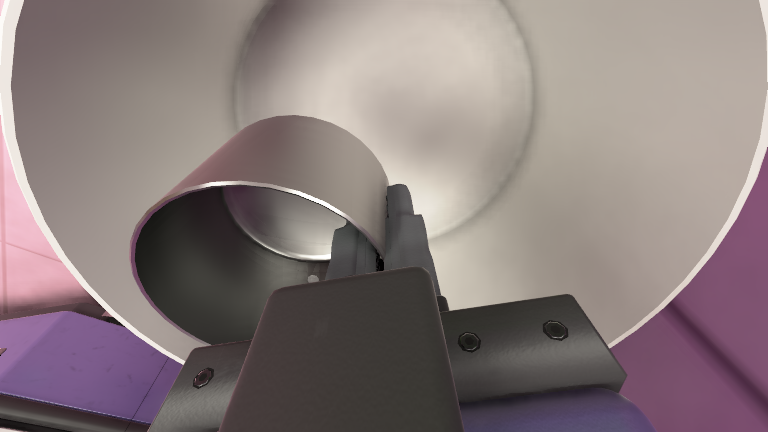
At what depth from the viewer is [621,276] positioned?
204 millimetres

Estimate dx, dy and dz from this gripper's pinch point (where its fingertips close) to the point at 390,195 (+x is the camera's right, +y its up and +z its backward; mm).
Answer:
(4, 7, 17)

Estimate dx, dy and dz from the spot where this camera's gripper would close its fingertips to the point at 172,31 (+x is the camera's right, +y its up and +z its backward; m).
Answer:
(-0.116, 0.099, -0.009)

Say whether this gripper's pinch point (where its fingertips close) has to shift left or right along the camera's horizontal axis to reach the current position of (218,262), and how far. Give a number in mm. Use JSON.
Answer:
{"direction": "left", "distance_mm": 88}

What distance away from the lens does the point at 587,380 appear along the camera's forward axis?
5.4 centimetres

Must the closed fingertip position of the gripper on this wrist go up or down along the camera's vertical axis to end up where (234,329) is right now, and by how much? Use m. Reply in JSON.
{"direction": "down", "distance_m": 0.059}

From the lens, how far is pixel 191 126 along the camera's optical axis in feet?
0.768

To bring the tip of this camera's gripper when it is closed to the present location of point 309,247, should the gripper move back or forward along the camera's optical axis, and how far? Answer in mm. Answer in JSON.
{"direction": "forward", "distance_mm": 42}

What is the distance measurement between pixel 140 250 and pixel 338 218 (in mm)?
98

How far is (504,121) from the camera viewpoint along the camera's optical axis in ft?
1.056

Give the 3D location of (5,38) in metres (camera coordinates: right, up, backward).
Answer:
(-0.120, 0.056, -0.096)

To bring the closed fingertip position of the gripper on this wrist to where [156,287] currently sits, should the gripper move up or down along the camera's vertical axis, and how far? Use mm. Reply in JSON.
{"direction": "down", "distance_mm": 32}

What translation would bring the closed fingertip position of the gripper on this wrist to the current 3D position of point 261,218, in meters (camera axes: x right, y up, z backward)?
(-0.075, -0.004, -0.029)

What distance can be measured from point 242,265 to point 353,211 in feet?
0.352

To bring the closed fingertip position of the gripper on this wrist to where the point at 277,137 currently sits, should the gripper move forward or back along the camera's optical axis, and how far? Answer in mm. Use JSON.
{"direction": "back", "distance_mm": 36}

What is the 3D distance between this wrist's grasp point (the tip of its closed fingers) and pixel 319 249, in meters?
0.065

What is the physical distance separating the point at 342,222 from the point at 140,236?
10.2 centimetres

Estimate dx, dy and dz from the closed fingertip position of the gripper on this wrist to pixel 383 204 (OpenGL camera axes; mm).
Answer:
(0, 2, 24)

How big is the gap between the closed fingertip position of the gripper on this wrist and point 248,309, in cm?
8.9

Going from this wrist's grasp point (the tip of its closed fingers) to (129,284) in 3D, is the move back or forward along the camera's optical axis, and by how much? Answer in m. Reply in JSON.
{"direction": "forward", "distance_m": 0.026}
